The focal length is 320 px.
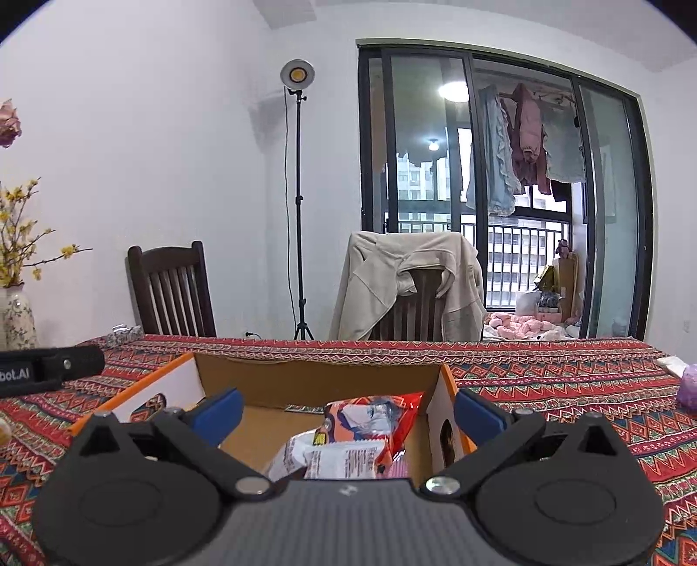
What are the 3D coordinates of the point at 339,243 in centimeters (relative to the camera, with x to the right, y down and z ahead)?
(-6.2, -41.5, 186.4)

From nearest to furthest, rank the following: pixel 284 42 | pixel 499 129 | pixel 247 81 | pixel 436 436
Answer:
1. pixel 436 436
2. pixel 247 81
3. pixel 284 42
4. pixel 499 129

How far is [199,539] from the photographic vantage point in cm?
3.8

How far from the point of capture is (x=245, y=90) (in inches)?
55.87

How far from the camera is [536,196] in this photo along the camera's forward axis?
3189 mm

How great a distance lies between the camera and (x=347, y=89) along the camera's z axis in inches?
66.17

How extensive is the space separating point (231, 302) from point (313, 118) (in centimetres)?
118.4

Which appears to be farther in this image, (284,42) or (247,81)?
(284,42)

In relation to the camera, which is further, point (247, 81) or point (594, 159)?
point (594, 159)

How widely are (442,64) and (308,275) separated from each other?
5.707ft

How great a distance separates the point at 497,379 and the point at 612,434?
0.433 metres

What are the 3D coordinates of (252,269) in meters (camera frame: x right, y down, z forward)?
(-0.532, -0.244, 1.710)

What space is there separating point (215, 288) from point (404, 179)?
4.418 feet

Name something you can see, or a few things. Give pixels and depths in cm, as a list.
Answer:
- white packet [344, 457]: 20.8 cm
- red-orange snack bag [375, 418]: 26.1 cm
- box [314, 383]: 38.0 cm

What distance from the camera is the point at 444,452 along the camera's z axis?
0.858ft

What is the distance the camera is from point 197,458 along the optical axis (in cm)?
6.3

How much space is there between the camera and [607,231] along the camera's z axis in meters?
1.790

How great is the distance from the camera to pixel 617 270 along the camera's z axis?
185.5 centimetres
